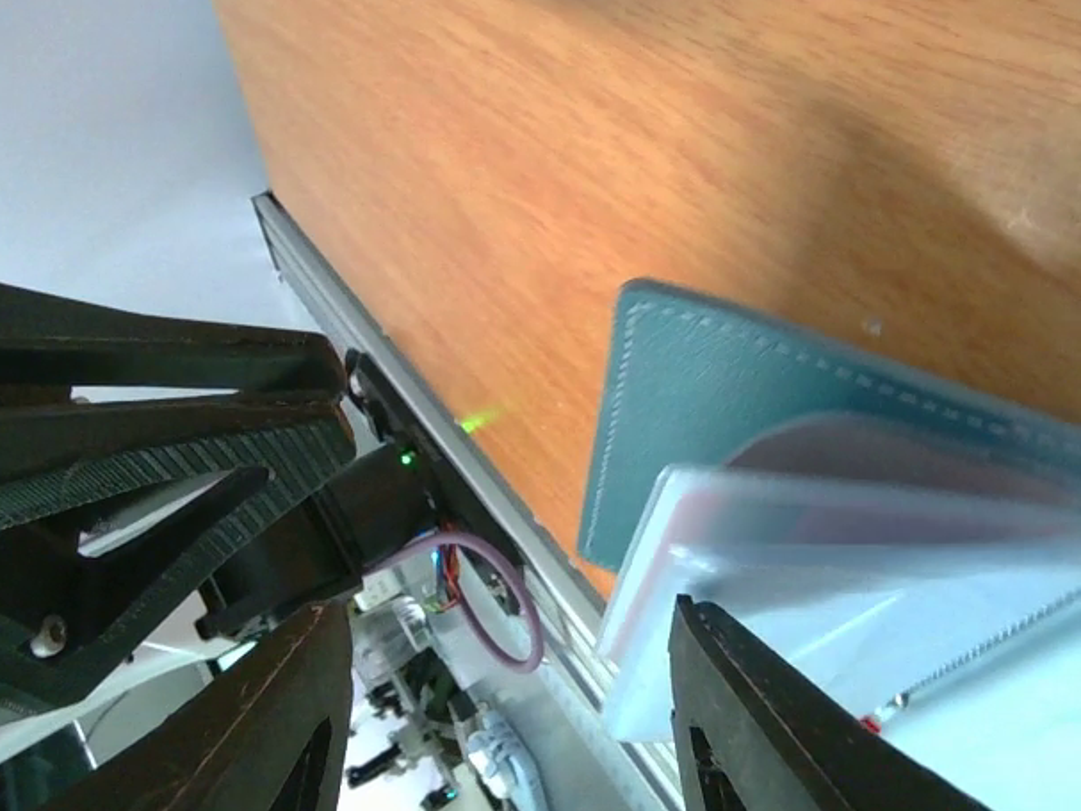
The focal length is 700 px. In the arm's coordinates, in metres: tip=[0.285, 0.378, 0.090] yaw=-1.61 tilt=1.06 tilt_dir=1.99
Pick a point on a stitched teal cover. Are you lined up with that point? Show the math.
Stitched teal cover: at (707, 375)
Spot straight below the gripper: (656, 549)
Error right in the picture ≈ -0.016 m (measured parallel to the ground, though from here the point appears right of the landing spot)
Error up in the picture ≈ 0.010 m
Picture right, in the arm's axes = (cos(yaw), sin(yaw)) = (cos(-1.61), sin(-1.61)) = (-0.039, -0.999)
Picture up, in the arm's axes = (-sin(yaw), cos(yaw)) = (0.999, -0.039)
Move = error right × picture right + error up × picture up = -0.016 × (-0.039, -0.999) + 0.010 × (0.999, -0.039) = (0.011, 0.016) m
Goal = tip + move = (0.285, 0.378) + (0.011, 0.016) = (0.296, 0.394) m
Length of the move = √(0.011² + 0.016²) = 0.019 m
Lined up (within 0.02 m)? 0.019 < 0.02, so yes
